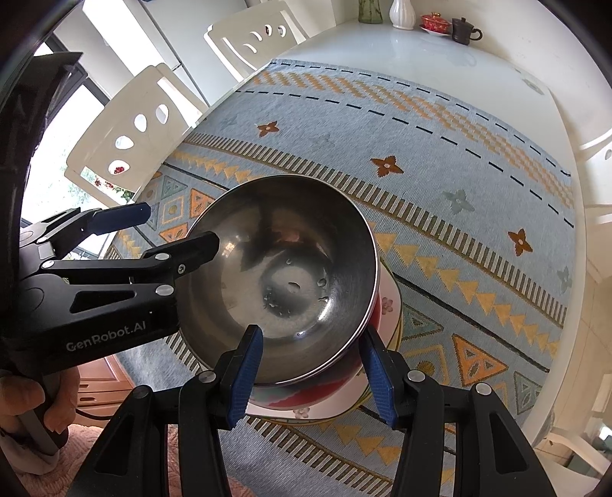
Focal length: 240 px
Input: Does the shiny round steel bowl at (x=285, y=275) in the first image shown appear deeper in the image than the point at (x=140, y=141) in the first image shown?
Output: no
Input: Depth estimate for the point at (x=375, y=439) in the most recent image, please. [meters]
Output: 0.182
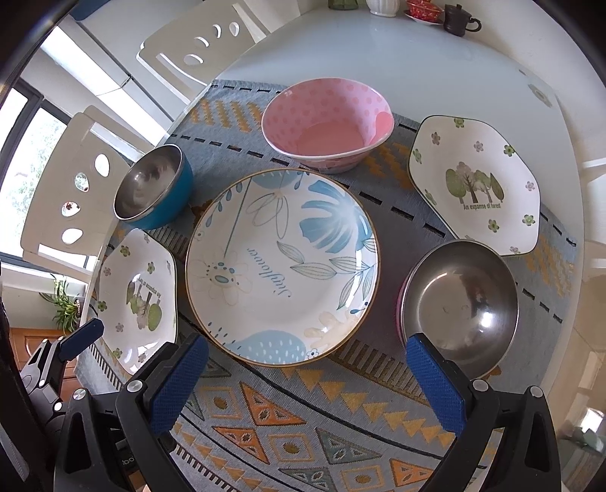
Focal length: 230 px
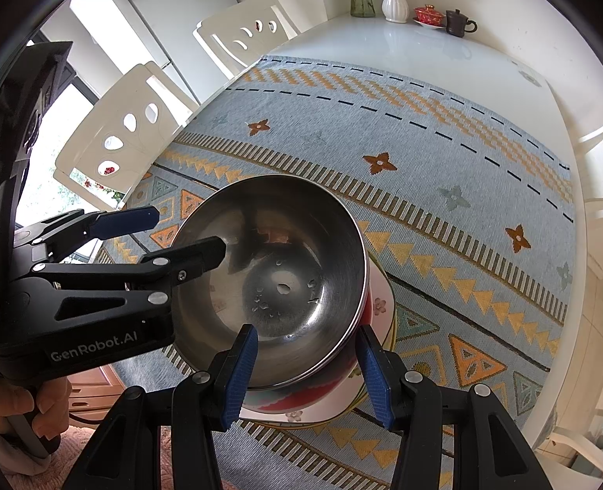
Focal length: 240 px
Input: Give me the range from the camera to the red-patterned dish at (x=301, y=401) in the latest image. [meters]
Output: 0.110
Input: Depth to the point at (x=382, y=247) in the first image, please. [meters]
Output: 0.239
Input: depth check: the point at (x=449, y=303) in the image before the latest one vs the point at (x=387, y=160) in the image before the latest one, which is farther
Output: point at (x=387, y=160) in the image before the latest one
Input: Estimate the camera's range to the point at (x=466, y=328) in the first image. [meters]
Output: 0.196
